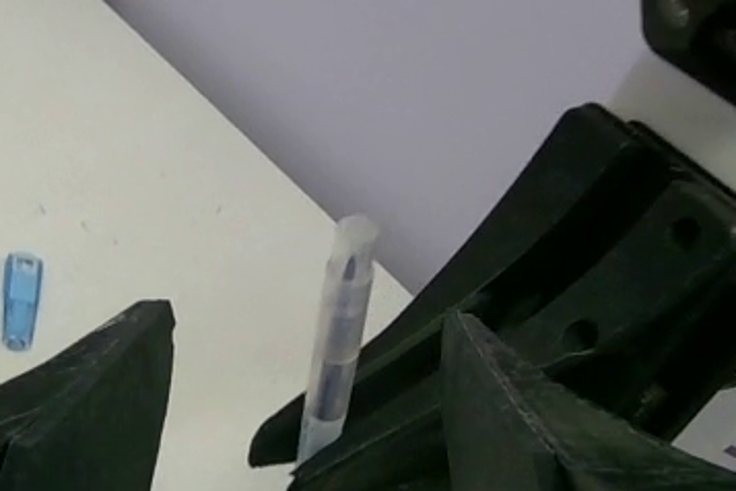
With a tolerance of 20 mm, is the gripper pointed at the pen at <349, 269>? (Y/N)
Y

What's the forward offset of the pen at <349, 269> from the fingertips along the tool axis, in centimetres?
1.2 cm

